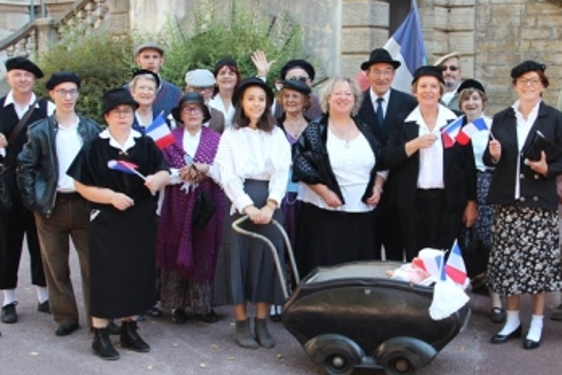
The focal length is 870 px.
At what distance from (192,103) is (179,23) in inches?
292

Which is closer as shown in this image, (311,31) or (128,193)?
(128,193)

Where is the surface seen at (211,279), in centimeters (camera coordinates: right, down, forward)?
(-54, 72, 684)

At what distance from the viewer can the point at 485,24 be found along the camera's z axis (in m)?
12.1

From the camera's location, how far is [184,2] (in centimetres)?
1382

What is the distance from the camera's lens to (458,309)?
5260 millimetres

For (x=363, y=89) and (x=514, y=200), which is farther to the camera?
(x=363, y=89)

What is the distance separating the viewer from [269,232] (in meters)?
6.19

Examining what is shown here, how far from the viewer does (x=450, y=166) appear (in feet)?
20.4

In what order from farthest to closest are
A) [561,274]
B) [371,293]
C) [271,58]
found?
[271,58] → [561,274] → [371,293]

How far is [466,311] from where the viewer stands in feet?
18.0

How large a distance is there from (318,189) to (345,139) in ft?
1.36

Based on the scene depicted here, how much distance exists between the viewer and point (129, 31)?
14.4 meters

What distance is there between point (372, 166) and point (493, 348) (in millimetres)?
1560

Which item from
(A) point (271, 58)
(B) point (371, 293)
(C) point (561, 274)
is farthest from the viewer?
(A) point (271, 58)

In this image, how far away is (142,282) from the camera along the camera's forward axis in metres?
6.07

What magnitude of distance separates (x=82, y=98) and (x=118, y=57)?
87cm

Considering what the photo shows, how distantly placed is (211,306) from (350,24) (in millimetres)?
5997

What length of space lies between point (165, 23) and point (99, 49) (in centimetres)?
125

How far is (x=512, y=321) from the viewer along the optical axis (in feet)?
20.5

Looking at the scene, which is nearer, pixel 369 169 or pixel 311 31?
pixel 369 169

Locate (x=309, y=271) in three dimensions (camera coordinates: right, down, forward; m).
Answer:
(0.21, 0.62, 6.42)

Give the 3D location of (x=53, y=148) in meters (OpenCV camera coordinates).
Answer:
(-1.61, -0.27, 6.35)
